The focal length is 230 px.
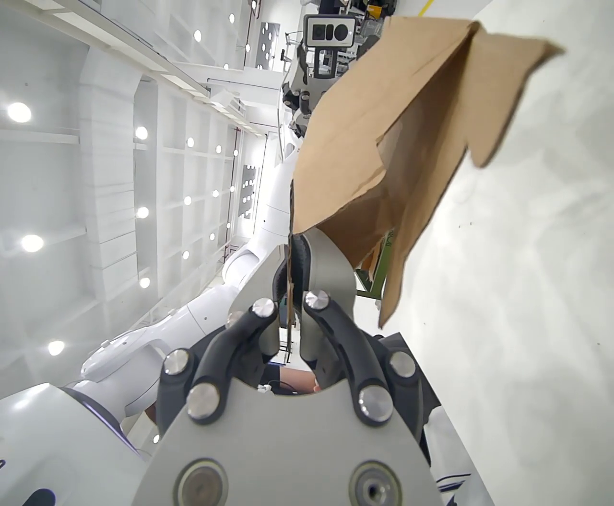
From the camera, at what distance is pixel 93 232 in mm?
3710

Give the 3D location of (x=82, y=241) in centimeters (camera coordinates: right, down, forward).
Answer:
(-372.9, -2.3, 366.0)

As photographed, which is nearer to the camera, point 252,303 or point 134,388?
point 252,303

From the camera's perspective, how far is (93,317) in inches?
151.18

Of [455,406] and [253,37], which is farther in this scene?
[253,37]

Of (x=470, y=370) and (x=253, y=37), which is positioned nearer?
(x=470, y=370)

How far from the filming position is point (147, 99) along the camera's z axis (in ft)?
13.974

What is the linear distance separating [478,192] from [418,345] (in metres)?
0.273

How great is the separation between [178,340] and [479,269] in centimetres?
50.3

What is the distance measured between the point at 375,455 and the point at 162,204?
5763 millimetres

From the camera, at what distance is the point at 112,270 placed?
403.1cm

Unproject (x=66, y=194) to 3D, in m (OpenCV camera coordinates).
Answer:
(-3.734, -0.770, 3.358)

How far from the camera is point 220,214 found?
679.6cm

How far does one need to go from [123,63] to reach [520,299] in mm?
5700

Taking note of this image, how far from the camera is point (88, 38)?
2899 mm

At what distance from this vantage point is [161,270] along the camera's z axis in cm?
507.9

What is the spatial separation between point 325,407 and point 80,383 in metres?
0.481

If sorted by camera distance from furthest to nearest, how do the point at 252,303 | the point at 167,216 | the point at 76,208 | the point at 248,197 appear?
the point at 248,197 > the point at 167,216 > the point at 76,208 > the point at 252,303

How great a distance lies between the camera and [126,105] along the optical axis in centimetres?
386.6

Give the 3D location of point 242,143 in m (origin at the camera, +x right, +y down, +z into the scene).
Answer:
(-1.758, -2.972, 6.719)

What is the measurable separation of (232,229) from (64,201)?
4.146 metres

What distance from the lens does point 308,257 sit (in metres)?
0.103

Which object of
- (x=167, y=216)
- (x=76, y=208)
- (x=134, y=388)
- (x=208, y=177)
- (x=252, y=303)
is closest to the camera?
(x=252, y=303)
